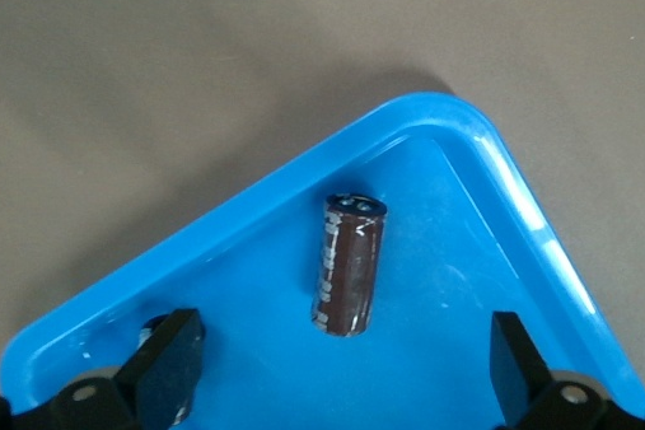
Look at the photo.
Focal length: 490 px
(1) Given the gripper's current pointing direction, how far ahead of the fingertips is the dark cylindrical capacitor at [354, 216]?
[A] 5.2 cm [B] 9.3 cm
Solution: A
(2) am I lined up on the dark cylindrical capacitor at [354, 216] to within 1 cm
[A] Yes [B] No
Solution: B
